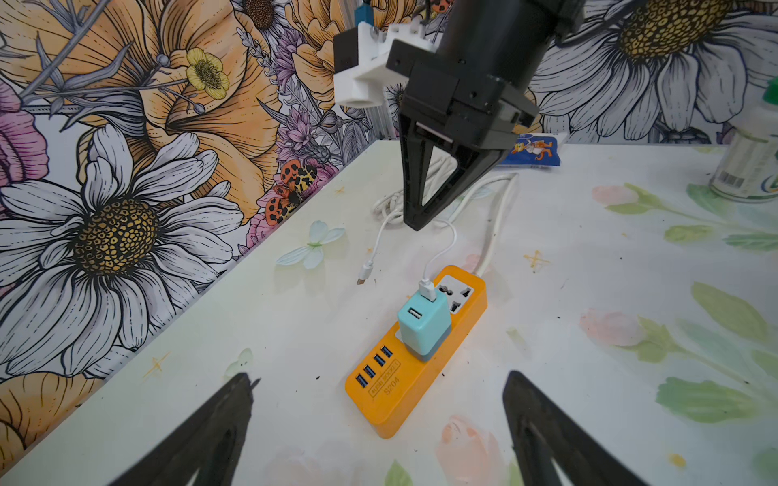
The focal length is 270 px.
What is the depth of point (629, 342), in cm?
23.1
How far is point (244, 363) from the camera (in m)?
0.33
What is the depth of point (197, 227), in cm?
45.4
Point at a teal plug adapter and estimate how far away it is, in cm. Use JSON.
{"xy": [422, 316], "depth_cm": 21.7}
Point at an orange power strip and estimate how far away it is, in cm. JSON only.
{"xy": [390, 380], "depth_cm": 23.4}
